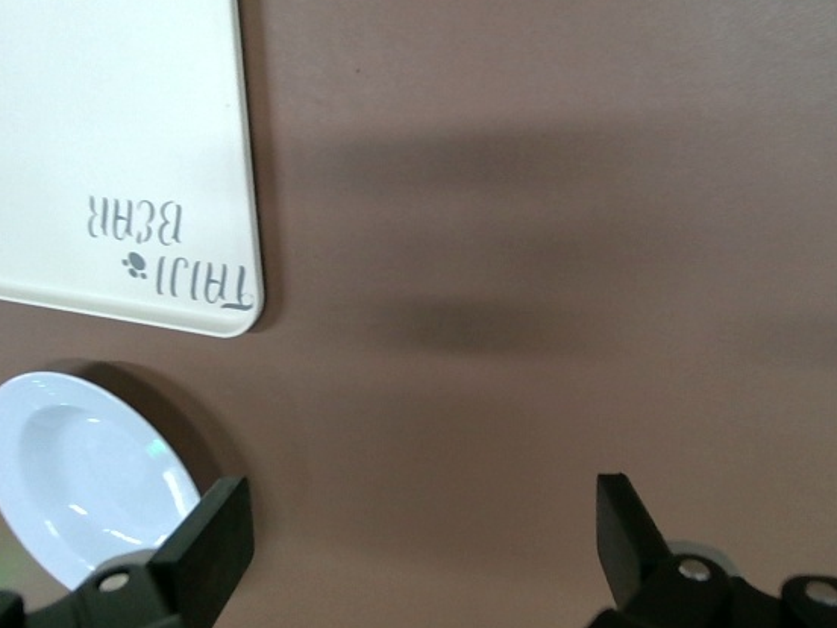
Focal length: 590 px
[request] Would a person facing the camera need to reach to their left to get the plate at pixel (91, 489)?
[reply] No.
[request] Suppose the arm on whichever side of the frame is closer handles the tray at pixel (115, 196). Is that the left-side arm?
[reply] Yes.
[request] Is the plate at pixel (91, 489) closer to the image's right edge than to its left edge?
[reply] No.
